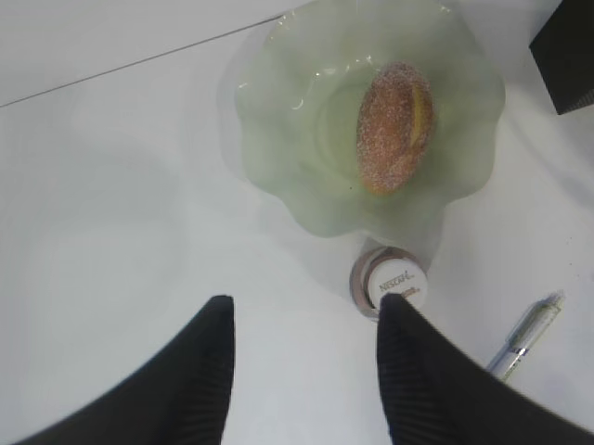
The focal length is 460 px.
Question: The pen holder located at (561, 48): how far in front of the fingers, along the direction the hand points?
Answer: 294mm

Question: wrist cam: the pen holder above or below the jaws' center line, how far
Answer: Up: 59mm

Question: Which way, and how far, should the hand shift sideways to be centered on the pen holder?
Answer: Right: 210mm

